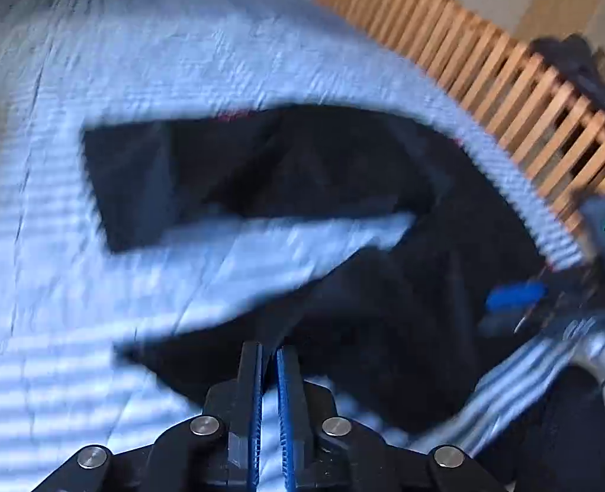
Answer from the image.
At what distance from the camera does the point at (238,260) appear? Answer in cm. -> Roughly 32.0 centimetres
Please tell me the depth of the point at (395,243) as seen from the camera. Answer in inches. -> Roughly 16.1 inches
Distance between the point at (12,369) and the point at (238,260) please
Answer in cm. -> Roughly 21.1 centimetres
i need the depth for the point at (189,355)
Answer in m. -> Roughly 0.247 metres
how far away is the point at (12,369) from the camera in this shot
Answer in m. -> Roughly 0.187 metres
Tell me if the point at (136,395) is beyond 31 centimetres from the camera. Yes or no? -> No
